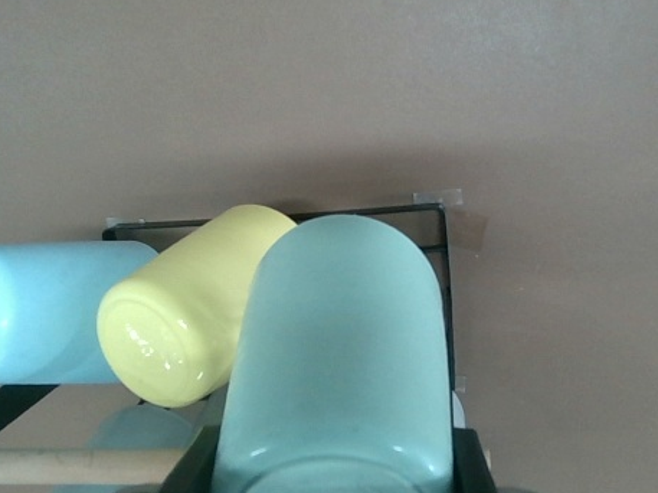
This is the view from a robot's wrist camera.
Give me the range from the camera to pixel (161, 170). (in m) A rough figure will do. 0.38 meters
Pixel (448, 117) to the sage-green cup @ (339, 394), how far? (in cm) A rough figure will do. 25 centimeters
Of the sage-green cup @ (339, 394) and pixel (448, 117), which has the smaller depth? the sage-green cup @ (339, 394)
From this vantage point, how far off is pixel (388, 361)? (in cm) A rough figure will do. 13 centimeters
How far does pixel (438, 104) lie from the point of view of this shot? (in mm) 332 millimeters
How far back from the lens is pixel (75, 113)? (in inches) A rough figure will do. 15 inches
